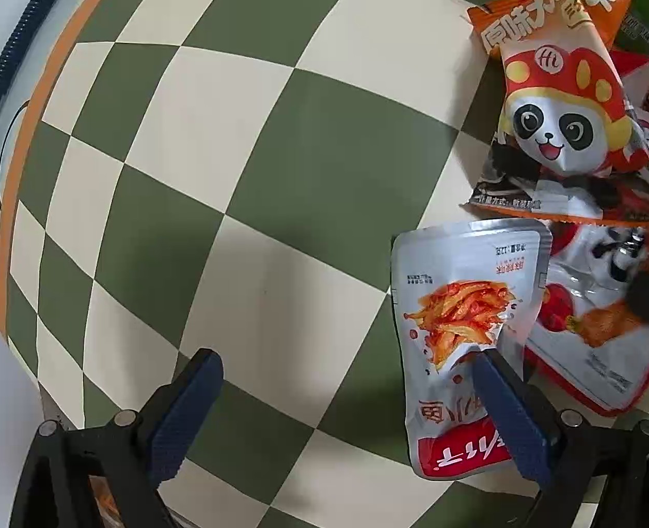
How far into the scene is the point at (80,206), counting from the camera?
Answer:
0.146 m
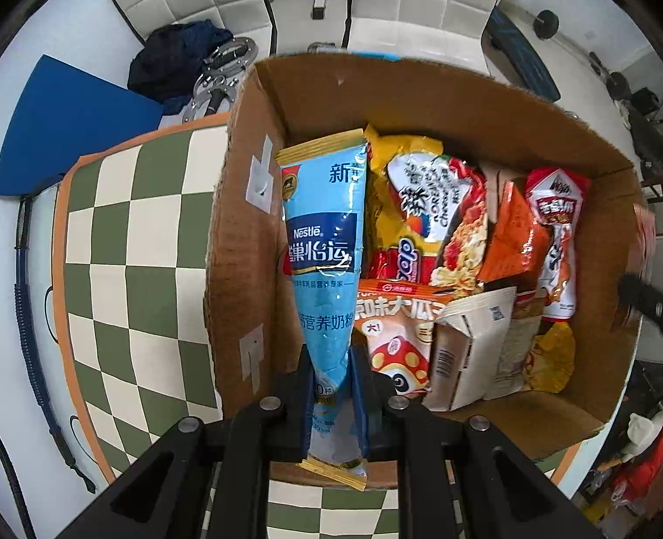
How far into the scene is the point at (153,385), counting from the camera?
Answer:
0.243 m
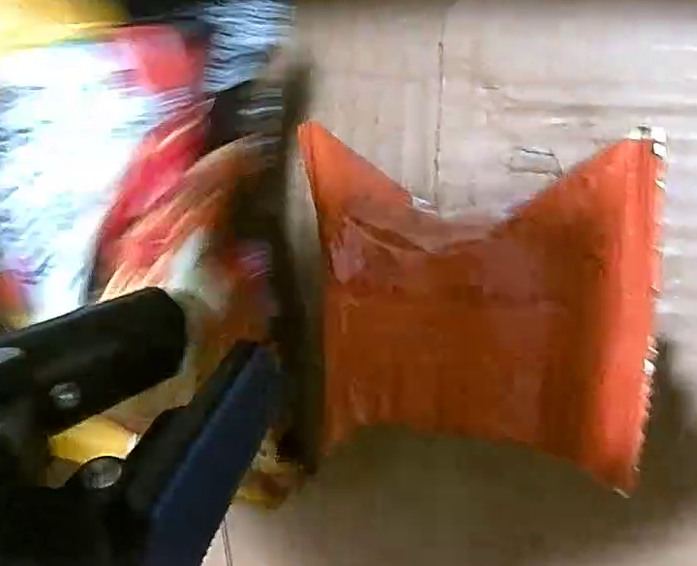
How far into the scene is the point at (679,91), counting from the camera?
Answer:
0.128 m
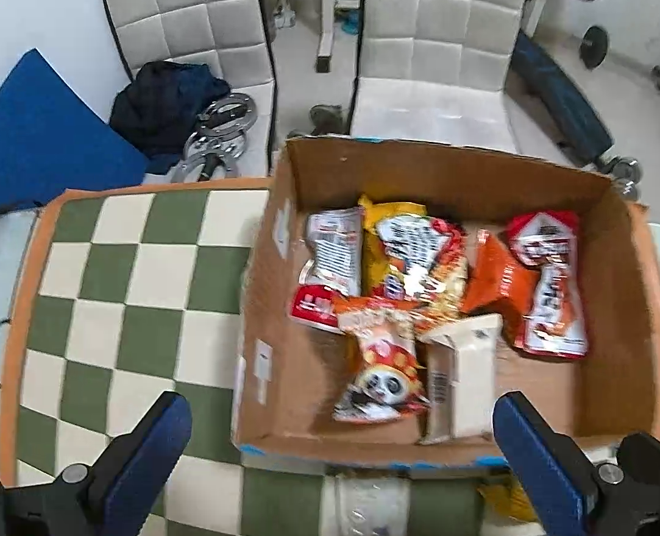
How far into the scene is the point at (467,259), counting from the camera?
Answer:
0.374 m
